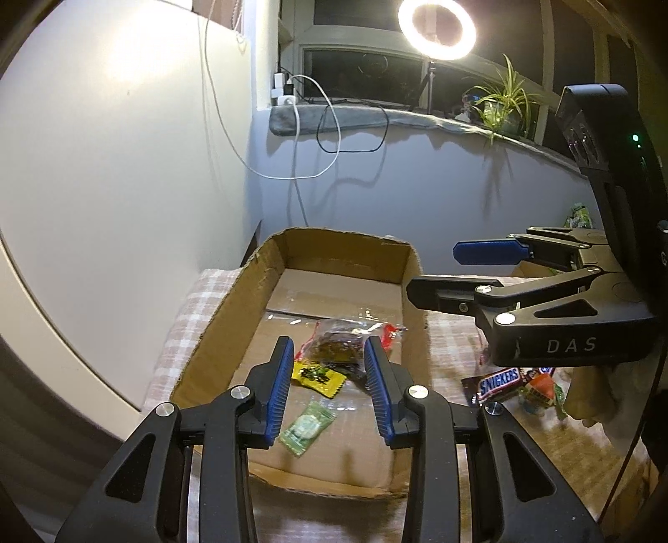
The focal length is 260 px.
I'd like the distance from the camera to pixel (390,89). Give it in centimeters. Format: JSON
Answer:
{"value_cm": 95.1}
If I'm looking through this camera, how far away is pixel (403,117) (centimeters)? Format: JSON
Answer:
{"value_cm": 54.0}
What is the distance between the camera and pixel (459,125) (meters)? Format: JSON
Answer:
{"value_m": 0.539}
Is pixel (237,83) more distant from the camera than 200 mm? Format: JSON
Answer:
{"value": true}
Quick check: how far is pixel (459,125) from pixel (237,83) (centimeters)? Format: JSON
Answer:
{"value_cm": 56.3}
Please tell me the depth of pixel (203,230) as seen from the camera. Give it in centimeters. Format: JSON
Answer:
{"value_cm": 37.2}
